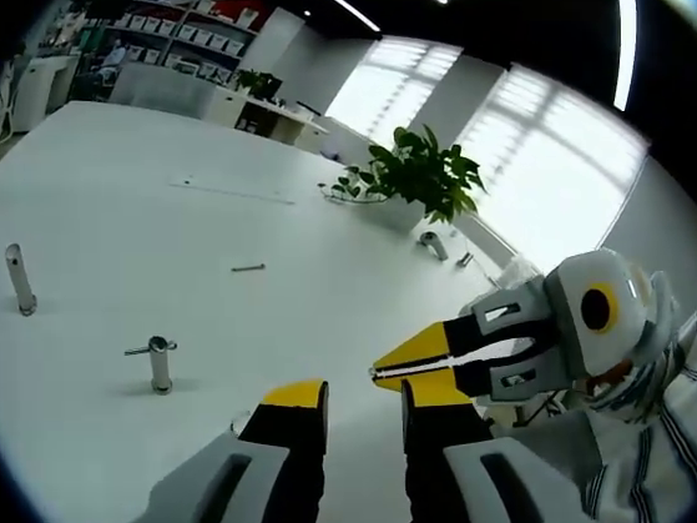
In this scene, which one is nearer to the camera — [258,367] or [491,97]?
[258,367]

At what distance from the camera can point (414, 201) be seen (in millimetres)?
796

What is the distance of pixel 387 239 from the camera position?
0.746 meters

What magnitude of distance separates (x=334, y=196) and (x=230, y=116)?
233.1 centimetres

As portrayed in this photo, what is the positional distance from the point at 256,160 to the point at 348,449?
0.747m

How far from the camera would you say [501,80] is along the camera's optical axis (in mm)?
1983

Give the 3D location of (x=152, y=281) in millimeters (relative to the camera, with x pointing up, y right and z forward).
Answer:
(-20, -211, 227)

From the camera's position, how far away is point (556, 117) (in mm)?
1655

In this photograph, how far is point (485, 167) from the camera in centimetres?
221.7

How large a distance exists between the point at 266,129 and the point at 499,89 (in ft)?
10.196

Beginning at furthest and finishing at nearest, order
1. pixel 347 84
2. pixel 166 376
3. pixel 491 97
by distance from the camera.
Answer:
pixel 347 84 → pixel 491 97 → pixel 166 376

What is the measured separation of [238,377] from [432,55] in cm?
386.7

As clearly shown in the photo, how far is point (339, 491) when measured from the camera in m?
0.160

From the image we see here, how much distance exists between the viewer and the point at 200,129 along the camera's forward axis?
69.5 cm

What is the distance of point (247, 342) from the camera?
246mm

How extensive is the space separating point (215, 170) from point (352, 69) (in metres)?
4.198

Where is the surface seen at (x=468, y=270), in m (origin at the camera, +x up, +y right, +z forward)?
(-0.035, 0.499, 1.026)

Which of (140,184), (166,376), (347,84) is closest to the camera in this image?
(166,376)

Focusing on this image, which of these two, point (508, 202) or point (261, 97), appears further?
point (261, 97)

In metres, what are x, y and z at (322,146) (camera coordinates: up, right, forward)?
(1.640, -0.385, 3.527)

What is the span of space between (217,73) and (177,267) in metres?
5.001

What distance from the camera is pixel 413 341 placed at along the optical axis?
14.6 cm

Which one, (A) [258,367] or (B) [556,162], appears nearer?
(A) [258,367]
